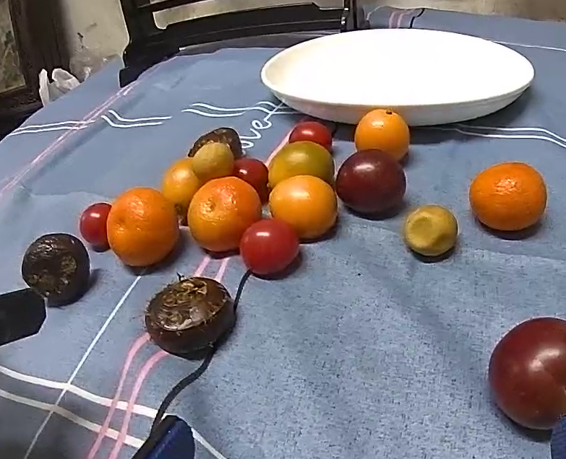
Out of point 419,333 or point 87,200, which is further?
point 87,200

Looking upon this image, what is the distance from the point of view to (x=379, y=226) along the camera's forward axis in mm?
244

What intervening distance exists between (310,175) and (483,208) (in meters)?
0.10

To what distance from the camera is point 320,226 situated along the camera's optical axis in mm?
236

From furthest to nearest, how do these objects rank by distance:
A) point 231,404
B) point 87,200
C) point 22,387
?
point 87,200 > point 22,387 > point 231,404

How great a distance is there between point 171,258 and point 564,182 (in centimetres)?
25.5

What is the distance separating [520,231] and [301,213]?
4.76 inches

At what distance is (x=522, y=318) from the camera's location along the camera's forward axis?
17.4cm

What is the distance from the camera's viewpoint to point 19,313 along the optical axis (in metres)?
0.15

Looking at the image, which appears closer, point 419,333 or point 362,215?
point 419,333

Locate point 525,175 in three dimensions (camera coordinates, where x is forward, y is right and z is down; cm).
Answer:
(20.7, 12.4, -3.2)

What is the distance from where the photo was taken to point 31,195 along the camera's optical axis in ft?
1.25

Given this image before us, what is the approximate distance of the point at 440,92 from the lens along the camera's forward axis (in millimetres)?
382

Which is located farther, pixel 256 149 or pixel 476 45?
pixel 476 45

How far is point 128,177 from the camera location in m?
0.36

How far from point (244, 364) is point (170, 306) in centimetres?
4.4

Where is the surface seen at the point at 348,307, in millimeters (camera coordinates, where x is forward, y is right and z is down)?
(200, 30, 36)

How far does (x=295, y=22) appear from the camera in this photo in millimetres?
568

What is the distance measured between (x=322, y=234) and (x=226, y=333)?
0.251 feet

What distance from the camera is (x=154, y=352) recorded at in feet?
0.65

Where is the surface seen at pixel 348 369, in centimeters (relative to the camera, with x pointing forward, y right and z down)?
(17.3, 2.6, 5.7)

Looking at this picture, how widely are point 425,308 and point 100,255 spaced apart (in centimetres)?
20.5

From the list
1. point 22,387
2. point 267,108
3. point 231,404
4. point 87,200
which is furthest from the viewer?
point 267,108
